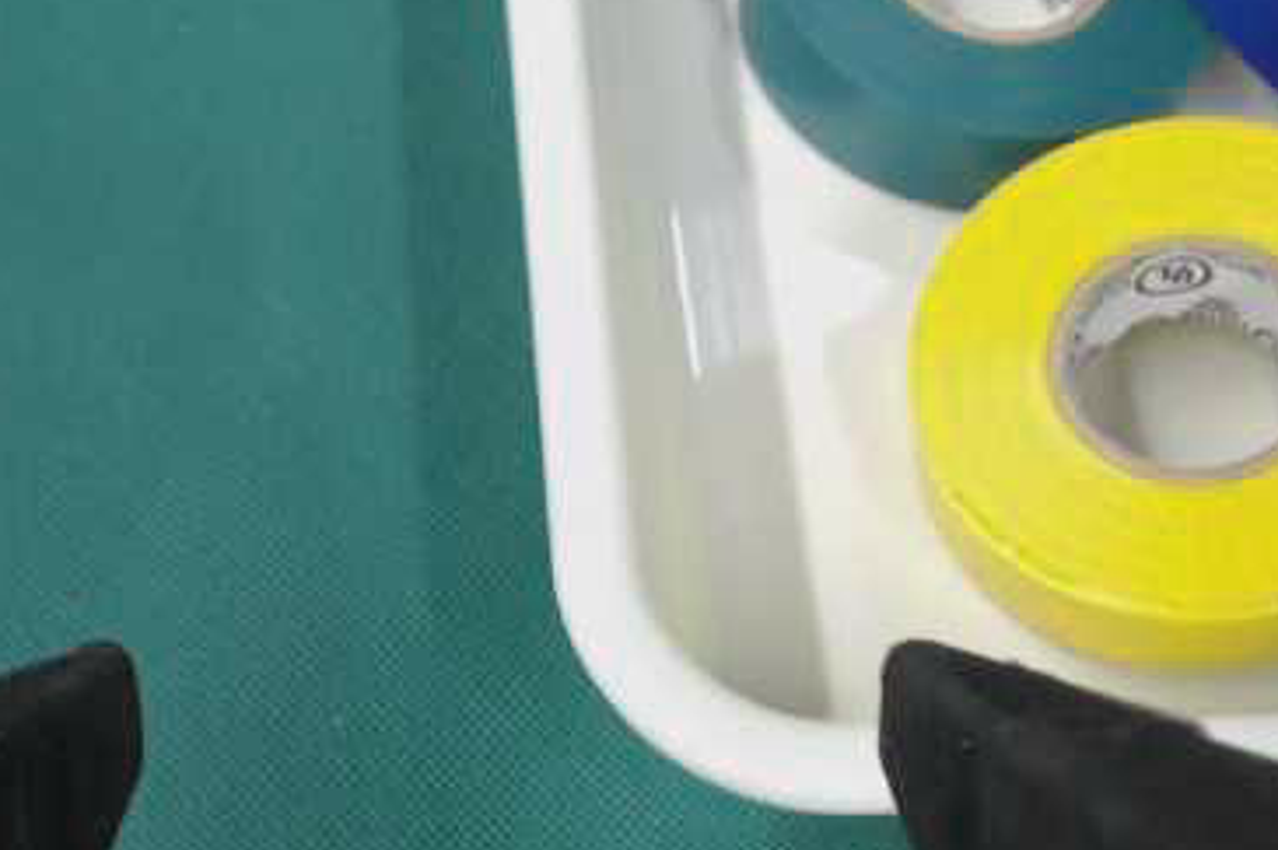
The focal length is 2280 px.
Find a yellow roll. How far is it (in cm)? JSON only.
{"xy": [1258, 232], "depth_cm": 30.2}
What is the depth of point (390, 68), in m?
0.35
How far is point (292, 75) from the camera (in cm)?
34.8
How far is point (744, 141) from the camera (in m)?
0.34
